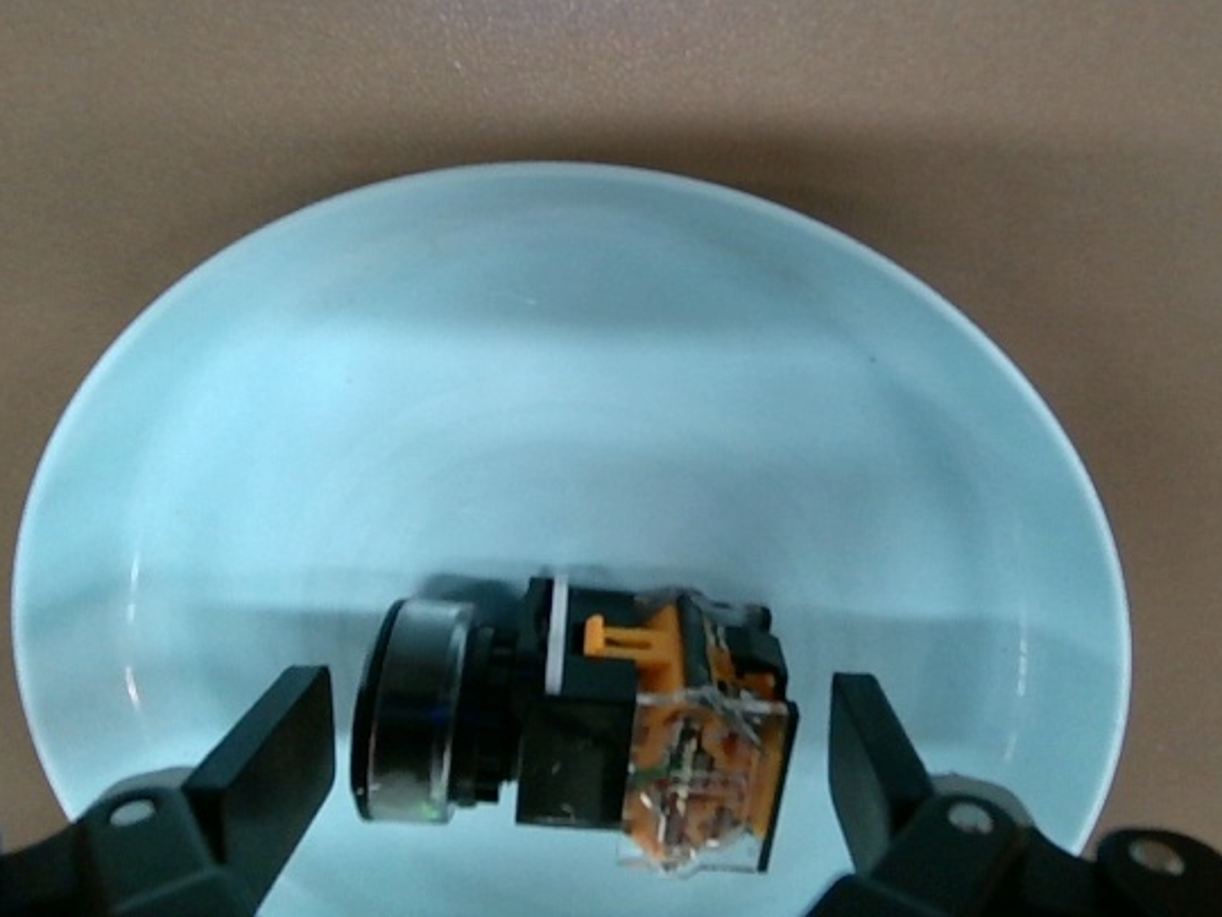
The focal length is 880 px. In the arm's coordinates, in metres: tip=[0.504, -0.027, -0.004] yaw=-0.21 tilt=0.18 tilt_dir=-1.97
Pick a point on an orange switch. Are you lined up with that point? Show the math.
Orange switch: pixel (596, 725)
Spot straight below the gripper: (590, 696)
Offset right in the image ≈ 0.004 m
Offset up in the image ≈ 0.016 m (measured parallel to the ground, though from here the point appears below the landing spot)
Image right, in the arm's axes = (cos(yaw), sin(yaw)) = (cos(-0.21), sin(-0.21)) = (0.978, -0.208)
Image up, in the arm's axes = (-sin(yaw), cos(yaw)) = (0.208, 0.978)
Move = offset right × image right + offset up × image up = 0.004 × (0.978, -0.208) + 0.016 × (0.208, 0.978) = (0.007, 0.015) m
Goal = tip + move = (0.504, -0.027) + (0.007, 0.015) = (0.511, -0.012) m
Distance to move = √(0.007² + 0.015²) = 0.017 m
Lined up (within 0.02 m)? 0.017 < 0.02, so yes
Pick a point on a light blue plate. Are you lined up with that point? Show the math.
Light blue plate: pixel (578, 349)
Spot straight below the gripper: (590, 696)
Offset right in the image ≈ 0.000 m
Offset up in the image ≈ 0.067 m
Image right, in the arm's axes = (cos(yaw), sin(yaw)) = (cos(-0.21), sin(-0.21)) = (0.978, -0.208)
Image up, in the arm's axes = (-sin(yaw), cos(yaw)) = (0.208, 0.978)
Move = offset right × image right + offset up × image up = 0.000 × (0.978, -0.208) + 0.067 × (0.208, 0.978) = (0.014, 0.066) m
Goal = tip + move = (0.504, -0.027) + (0.014, 0.066) = (0.518, 0.039) m
Distance to move = √(0.014² + 0.066²) = 0.067 m
Lined up (within 0.02 m)? 0.067 ≥ 0.02, so no
